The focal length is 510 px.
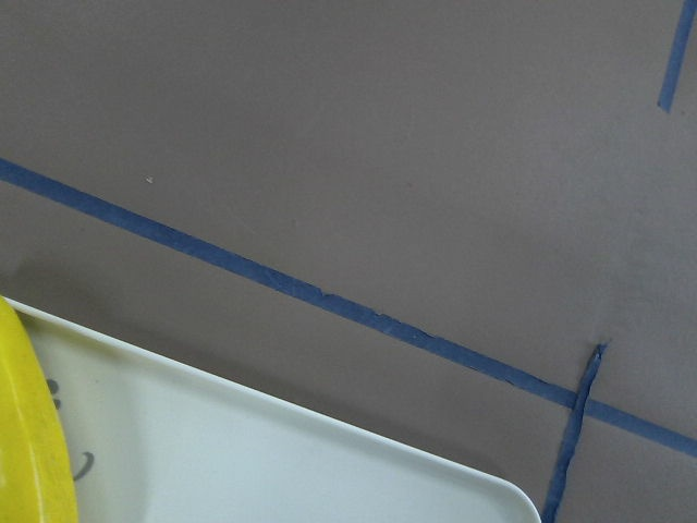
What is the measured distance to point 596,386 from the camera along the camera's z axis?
302 mm

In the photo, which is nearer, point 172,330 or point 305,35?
point 172,330

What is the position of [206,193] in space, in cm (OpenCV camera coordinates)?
(-7.7, -3.8, 27.2)

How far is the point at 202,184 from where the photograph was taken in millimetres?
272

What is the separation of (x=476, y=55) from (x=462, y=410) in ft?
0.707

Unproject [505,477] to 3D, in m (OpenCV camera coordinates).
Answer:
(0.088, 0.119, 0.283)

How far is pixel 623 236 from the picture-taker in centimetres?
31.9

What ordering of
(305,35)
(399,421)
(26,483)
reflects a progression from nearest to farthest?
(26,483) < (399,421) < (305,35)

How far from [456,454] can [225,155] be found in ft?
0.681

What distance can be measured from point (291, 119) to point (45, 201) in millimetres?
135

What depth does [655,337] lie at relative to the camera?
0.314 m

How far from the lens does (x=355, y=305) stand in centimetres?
28.0

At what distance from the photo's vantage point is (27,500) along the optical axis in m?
0.199

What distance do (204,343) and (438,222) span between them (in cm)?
14.7

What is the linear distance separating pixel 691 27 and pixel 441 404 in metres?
0.318

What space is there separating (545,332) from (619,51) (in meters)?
0.198

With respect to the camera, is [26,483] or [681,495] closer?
[26,483]

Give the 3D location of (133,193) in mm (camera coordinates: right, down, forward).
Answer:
(-113, -37, 265)

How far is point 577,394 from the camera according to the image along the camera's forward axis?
0.299 meters

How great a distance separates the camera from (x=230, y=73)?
283 millimetres

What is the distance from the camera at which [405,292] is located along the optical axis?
11.27 inches

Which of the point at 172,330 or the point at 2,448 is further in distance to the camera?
the point at 172,330

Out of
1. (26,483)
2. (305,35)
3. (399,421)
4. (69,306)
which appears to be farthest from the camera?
(305,35)
